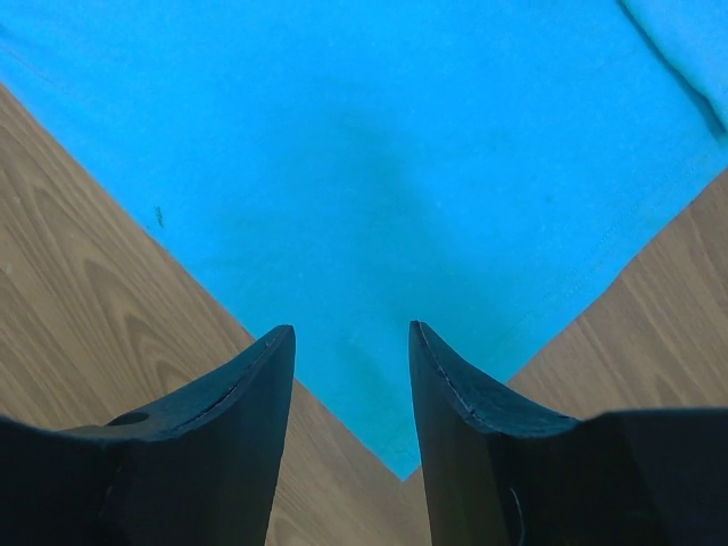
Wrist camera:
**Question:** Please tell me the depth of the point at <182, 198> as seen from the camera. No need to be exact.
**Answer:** Roughly 23 cm.

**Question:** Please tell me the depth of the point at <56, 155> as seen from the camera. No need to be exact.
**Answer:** Roughly 23 cm.

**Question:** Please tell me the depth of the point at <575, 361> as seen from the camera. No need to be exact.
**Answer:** Roughly 22 cm.

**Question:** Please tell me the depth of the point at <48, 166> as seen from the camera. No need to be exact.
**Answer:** Roughly 23 cm.

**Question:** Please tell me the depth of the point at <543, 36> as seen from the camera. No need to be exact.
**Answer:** Roughly 20 cm.

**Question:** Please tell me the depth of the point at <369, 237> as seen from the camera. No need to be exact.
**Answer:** Roughly 22 cm.

